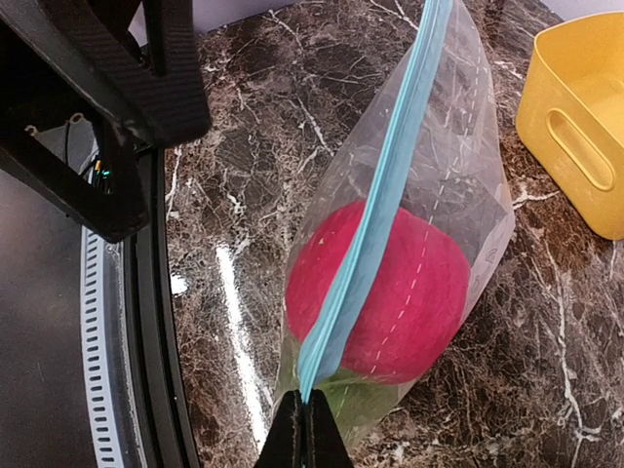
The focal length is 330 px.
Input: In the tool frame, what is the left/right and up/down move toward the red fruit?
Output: 3.5 cm right and 1.9 cm up
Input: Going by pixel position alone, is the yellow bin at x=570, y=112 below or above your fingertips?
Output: above
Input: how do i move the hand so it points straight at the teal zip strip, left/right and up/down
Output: 0.5 cm right and 2.5 cm up
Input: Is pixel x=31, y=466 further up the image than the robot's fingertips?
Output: no
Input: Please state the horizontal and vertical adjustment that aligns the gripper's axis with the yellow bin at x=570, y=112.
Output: 22.0 cm right and 9.2 cm up
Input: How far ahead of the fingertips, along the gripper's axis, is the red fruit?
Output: 1.9 cm
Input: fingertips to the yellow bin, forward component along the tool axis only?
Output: 16.3 cm
